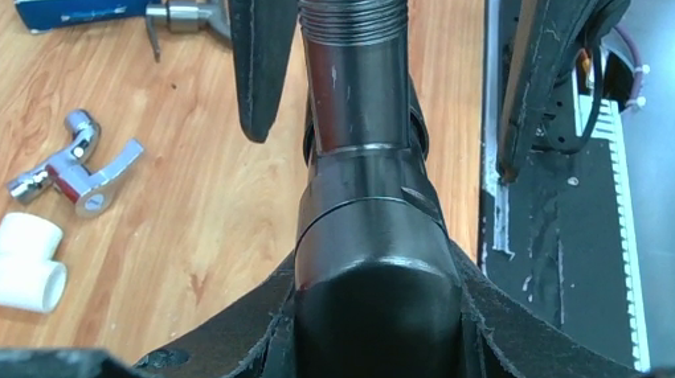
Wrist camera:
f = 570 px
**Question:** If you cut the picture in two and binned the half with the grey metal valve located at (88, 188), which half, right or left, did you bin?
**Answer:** left

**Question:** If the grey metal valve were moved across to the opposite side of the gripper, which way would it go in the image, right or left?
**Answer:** right

